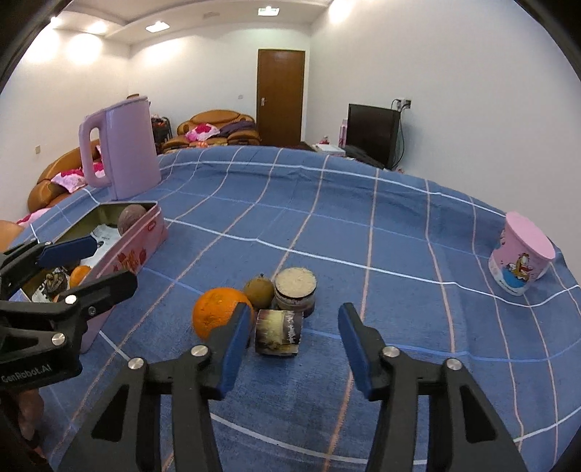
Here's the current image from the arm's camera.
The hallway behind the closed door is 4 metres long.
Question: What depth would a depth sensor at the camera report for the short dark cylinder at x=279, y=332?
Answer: 13.7cm

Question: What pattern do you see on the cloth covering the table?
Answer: It has thin pale lines crossing a blue background.

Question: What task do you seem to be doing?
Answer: Picking up small items from the table

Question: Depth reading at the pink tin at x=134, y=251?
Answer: 20.1cm

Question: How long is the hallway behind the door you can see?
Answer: 4 metres

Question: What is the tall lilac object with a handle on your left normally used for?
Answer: It is normally used for holding and pouring drinks.

